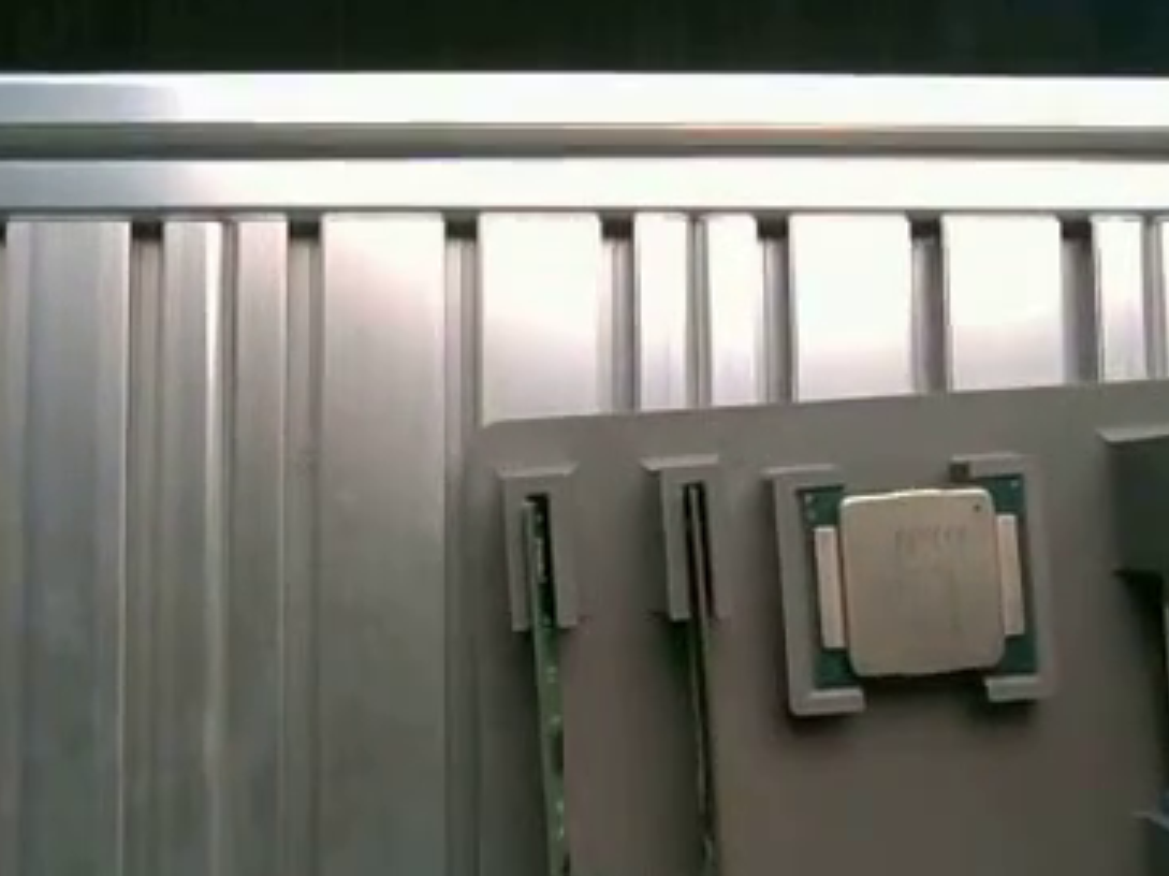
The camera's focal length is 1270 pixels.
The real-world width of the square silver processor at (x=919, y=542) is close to 3.7cm.
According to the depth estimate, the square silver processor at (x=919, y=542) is 30.1cm from the camera.
